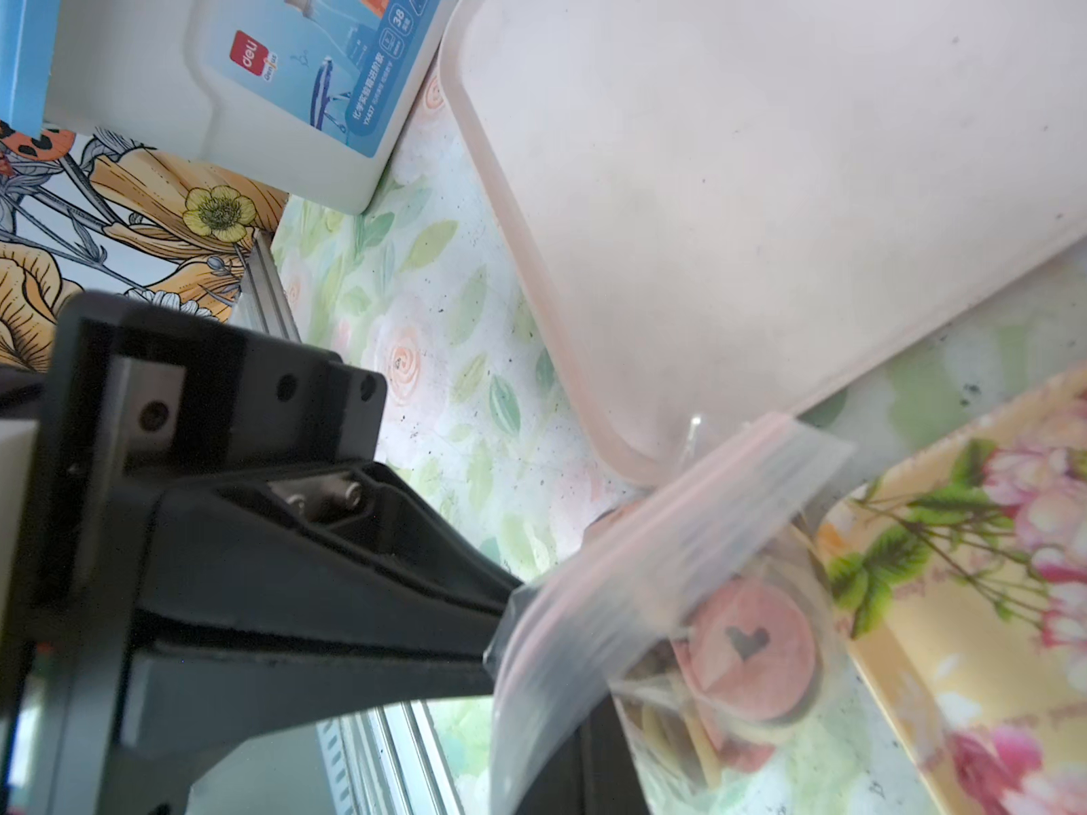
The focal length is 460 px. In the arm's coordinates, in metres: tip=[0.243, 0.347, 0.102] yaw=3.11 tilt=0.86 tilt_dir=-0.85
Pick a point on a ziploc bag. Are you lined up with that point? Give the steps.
Ziploc bag: at (562, 677)
Spot straight below the gripper: (582, 686)
Error right in the image ~ 0.009 m (measured in the arm's xy plane; from this camera angle, the point appears left of the landing spot)
Error up in the image ~ 0.008 m
Image right, in the arm's axes = (cos(yaw), sin(yaw)) = (cos(3.11), sin(3.11)) = (-1.000, 0.032)
Image up, in the arm's axes = (-sin(yaw), cos(yaw)) = (-0.032, -1.000)
Move = error right * image right + error up * image up = 0.009 * (-1.000, 0.032) + 0.008 * (-0.032, -1.000) = (-0.009, -0.008) m
Goal = tip + move = (0.243, 0.347) + (-0.009, -0.008) = (0.234, 0.339) m
Length of the move = sqrt((-0.009)**2 + (-0.008)**2) = 0.012 m
Lined up (within 0.02 m)? 0.012 < 0.02, so yes
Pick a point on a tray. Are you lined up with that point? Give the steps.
Tray: at (1033, 562)
Spot straight below the gripper: (582, 686)
Error right in the image ~ 0.079 m
Error up in the image ~ 0.023 m
Image right, in the arm's axes = (cos(yaw), sin(yaw)) = (cos(3.11), sin(3.11)) = (-1.000, 0.032)
Image up, in the arm's axes = (-sin(yaw), cos(yaw)) = (-0.032, -1.000)
Move = error right * image right + error up * image up = 0.079 * (-1.000, 0.032) + 0.023 * (-0.032, -1.000) = (-0.080, -0.020) m
Goal = tip + move = (0.243, 0.347) + (-0.080, -0.020) = (0.163, 0.327) m
Length of the move = sqrt((-0.080)**2 + (-0.020)**2) = 0.082 m
Lined up (within 0.02 m)? 0.082 >= 0.02, so no
